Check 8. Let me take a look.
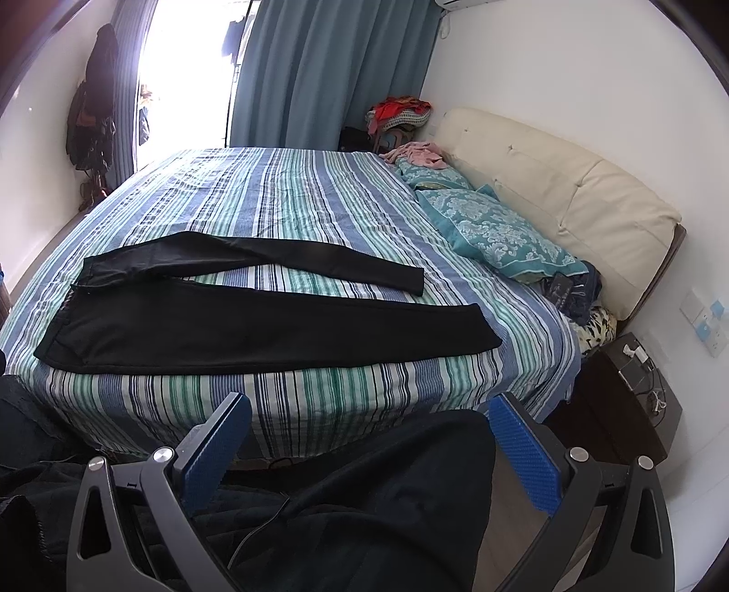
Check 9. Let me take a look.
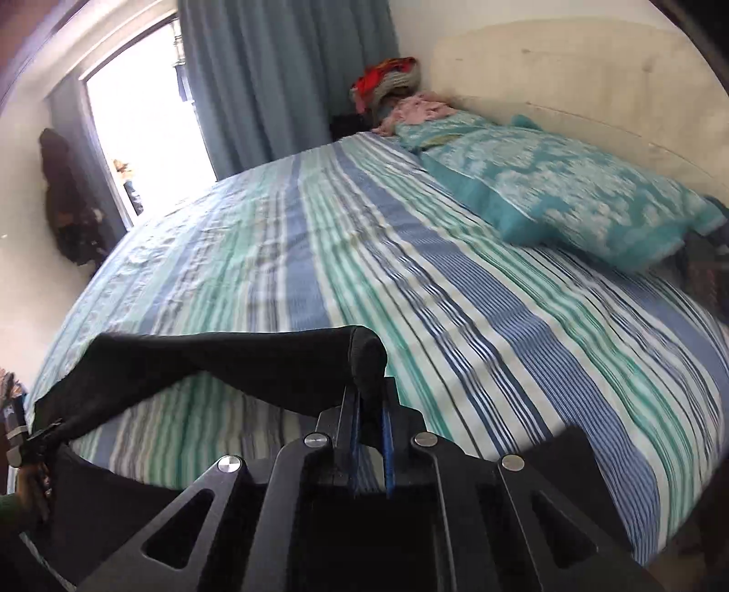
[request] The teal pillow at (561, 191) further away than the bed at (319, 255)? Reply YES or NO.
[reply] NO
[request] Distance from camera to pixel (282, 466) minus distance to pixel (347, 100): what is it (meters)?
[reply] -1.74
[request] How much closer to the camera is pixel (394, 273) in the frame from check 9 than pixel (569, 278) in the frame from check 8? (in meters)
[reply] 0.37
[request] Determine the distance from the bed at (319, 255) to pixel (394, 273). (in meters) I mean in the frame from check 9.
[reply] 0.16
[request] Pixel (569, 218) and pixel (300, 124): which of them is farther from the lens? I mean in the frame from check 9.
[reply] pixel (300, 124)
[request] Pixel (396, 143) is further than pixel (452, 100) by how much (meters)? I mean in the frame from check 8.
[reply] 0.56
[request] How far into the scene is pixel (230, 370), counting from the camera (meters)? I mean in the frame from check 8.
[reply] 0.37
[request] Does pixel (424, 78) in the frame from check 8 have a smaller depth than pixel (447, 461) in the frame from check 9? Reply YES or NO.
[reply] NO
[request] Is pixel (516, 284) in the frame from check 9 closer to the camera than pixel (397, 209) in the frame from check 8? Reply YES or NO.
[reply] YES
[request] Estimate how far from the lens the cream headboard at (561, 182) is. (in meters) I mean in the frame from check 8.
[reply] 0.85
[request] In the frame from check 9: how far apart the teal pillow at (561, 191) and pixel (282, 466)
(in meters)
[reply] 0.44
